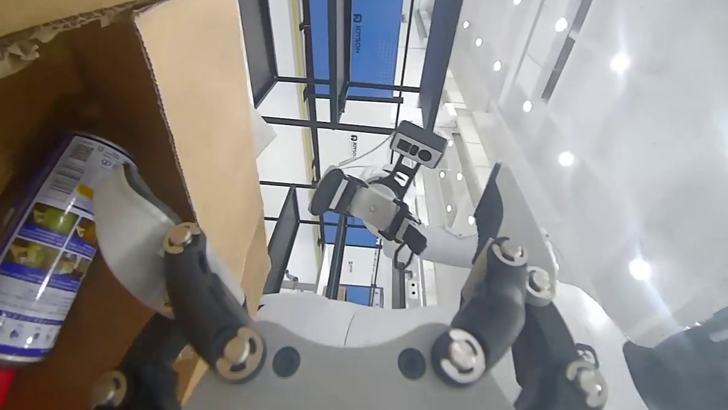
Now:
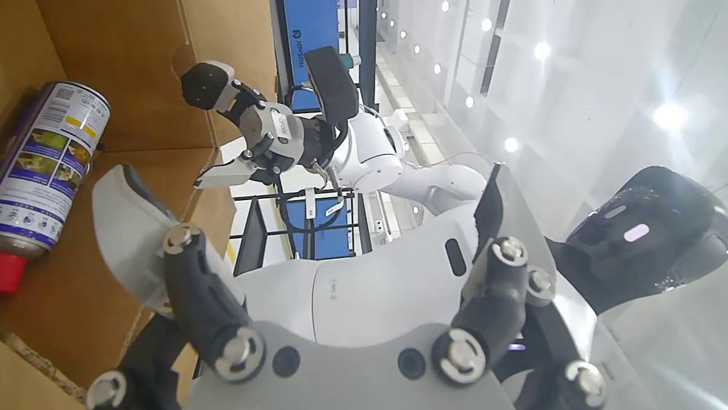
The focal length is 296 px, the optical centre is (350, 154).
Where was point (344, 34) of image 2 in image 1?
[406, 18]
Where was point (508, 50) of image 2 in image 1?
[580, 56]
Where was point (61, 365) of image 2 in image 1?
out of view
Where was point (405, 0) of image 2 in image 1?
out of view
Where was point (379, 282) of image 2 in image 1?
hidden
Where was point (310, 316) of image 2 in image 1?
hidden
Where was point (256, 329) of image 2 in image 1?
on the gripper
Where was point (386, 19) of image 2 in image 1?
hidden
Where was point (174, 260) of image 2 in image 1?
on the gripper
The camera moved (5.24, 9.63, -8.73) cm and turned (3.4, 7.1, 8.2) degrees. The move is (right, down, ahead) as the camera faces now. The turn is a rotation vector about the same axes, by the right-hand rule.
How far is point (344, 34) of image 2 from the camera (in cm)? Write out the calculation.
Match in image 1: (406, 18)
Lens distortion: small
Corrected for the turn = (406, 18) rotated by (-3.4, -7.1, -8.2) degrees = (350, 36)
Parallax in x = 350 − 344 = 6 px, too small to triangulate
Depth by eye ≈ 311.4 cm
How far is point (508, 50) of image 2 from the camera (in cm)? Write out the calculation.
Match in image 1: (580, 56)
Lens distortion: too large to triangulate
Depth by eye ≈ 461.1 cm
